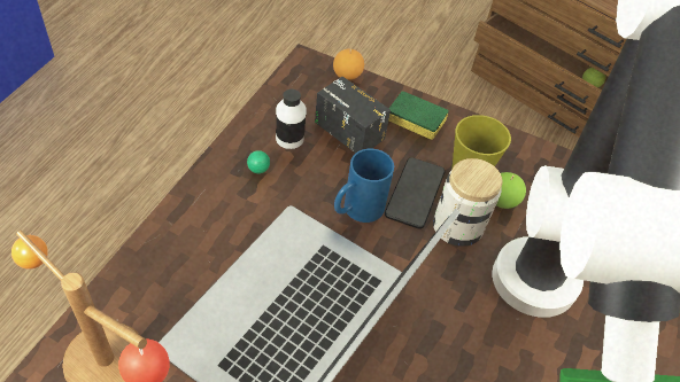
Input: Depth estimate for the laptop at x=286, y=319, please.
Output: 1.03 metres
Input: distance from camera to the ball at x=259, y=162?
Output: 1.19 metres
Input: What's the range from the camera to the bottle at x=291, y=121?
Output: 1.20 metres
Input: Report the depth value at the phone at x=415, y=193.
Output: 1.21 metres
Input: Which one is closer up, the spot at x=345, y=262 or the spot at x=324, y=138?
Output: the spot at x=345, y=262
